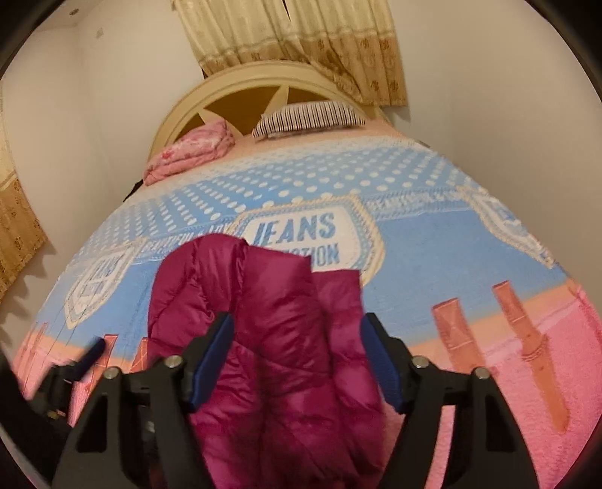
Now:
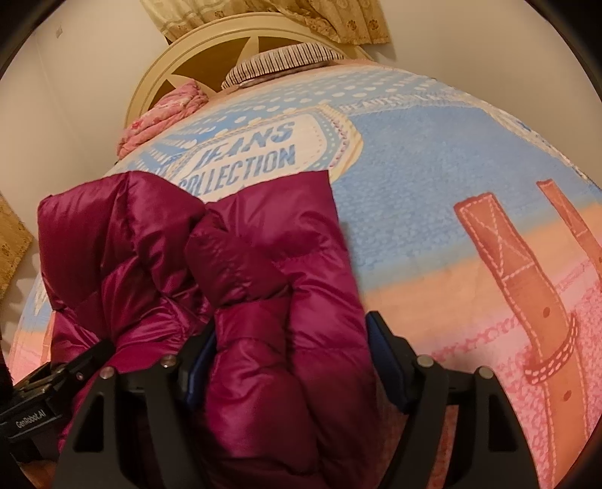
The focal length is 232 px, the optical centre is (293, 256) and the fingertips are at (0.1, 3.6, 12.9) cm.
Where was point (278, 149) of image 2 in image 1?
[326, 245]
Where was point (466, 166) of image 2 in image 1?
[447, 276]
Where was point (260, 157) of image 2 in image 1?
[313, 249]
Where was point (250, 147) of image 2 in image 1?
[304, 237]
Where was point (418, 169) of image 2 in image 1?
[417, 279]
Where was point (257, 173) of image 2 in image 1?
[313, 265]
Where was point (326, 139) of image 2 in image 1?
[360, 243]
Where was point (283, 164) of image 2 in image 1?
[331, 261]
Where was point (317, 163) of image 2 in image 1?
[355, 266]
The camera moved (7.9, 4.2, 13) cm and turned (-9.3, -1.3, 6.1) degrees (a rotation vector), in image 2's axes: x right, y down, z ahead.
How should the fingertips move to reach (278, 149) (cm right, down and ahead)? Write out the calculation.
Match in image 1: (326, 245)
Lens distortion: too large to triangulate
Depth ≈ 26.1 cm
Right of the camera ≈ -1.8 cm
Down from the camera ≈ -13.0 cm
Offset = (right, down, depth) - fingertips = (-1.8, -13.0, 26.1) - (0.1, 3.6, 12.9) = (-1.9, -16.6, 13.2) cm
Would closing now pinch that exact spot? no
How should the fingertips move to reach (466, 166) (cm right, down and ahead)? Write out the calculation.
Match in image 1: (447, 276)
Lens distortion: too large to triangulate
Depth ≈ 15.6 cm
Right of the camera ≈ 15.8 cm
Down from the camera ≈ -8.2 cm
Offset = (right, down, depth) - fingertips = (15.8, -8.2, 15.6) - (0.1, 3.6, 12.9) = (15.7, -11.8, 2.7) cm
Would closing now pinch that exact spot? no
